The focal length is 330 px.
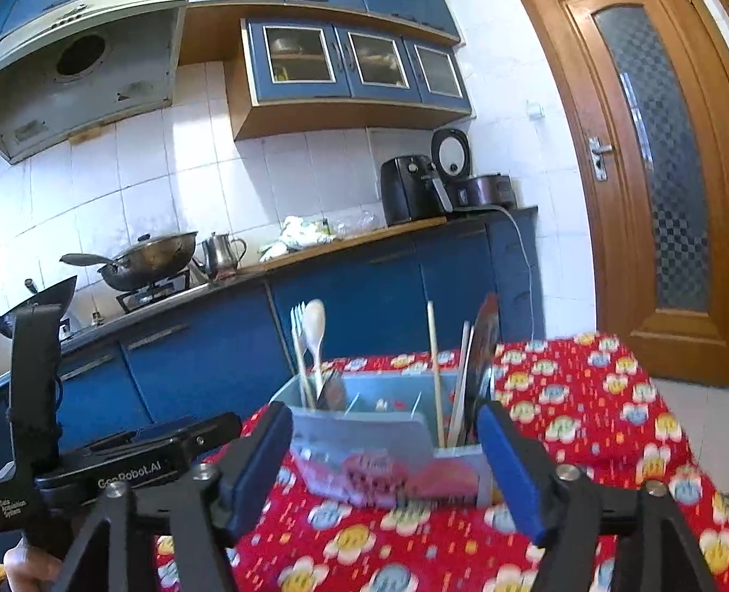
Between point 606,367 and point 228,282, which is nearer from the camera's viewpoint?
point 606,367

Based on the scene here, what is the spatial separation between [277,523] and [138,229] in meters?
1.13

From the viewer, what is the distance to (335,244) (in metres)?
0.82

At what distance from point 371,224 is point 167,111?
95.3 centimetres

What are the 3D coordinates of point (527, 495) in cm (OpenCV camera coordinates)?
(3.9, 4.8, 6.3)

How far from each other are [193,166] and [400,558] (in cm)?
131.7

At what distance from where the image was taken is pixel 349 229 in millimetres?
1194

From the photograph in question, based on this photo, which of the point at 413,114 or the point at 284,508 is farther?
the point at 413,114

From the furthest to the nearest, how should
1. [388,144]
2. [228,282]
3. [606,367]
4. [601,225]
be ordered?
1. [388,144]
2. [601,225]
3. [228,282]
4. [606,367]

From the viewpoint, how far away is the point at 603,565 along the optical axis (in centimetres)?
12.1

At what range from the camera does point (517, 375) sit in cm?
41.5

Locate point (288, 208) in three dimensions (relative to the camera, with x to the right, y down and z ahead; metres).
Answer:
(-0.311, -0.354, 1.296)

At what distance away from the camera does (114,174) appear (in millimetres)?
910

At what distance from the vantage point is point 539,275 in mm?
1434

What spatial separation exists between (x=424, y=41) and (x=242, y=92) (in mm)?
929

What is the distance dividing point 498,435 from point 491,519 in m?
0.19

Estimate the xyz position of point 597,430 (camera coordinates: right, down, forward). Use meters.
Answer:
(0.236, 0.133, 0.256)

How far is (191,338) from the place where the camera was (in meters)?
0.67

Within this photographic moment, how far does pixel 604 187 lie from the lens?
1031 mm

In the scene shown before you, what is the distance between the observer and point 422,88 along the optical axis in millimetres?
1258

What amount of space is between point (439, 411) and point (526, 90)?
1543 mm

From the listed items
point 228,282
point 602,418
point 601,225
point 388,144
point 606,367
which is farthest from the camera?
point 388,144

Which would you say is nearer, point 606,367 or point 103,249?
point 606,367
